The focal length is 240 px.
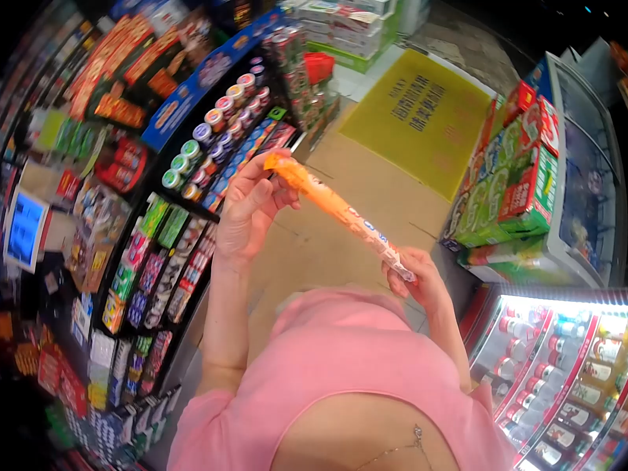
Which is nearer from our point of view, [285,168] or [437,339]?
[285,168]

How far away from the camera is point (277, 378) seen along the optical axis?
7.80 inches

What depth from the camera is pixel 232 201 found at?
26.2 cm

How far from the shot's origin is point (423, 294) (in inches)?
13.55

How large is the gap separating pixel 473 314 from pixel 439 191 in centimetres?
76.2

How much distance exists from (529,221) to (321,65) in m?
1.075

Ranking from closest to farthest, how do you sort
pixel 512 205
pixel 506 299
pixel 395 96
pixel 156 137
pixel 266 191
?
1. pixel 266 191
2. pixel 156 137
3. pixel 512 205
4. pixel 506 299
5. pixel 395 96

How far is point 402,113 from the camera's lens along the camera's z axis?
1.393m

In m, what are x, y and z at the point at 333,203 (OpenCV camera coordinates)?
(0.022, -0.037, 0.271)

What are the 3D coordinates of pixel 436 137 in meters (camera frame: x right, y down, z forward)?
(0.803, -0.651, 1.347)

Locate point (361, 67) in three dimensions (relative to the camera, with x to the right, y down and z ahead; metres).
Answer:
(0.326, -1.212, 1.399)

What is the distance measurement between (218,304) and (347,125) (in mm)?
1393

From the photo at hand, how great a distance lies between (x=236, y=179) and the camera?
26.8cm

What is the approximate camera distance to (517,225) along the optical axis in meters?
0.612

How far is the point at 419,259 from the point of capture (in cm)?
34.2

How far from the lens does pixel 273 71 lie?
0.774 metres

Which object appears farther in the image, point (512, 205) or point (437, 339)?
point (512, 205)

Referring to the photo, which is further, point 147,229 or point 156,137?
point 147,229

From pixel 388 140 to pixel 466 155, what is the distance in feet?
1.896

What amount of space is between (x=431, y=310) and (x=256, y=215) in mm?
306

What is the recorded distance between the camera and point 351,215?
0.284 meters

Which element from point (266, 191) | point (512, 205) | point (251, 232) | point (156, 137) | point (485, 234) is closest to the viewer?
point (266, 191)

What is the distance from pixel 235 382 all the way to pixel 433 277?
31.4 cm
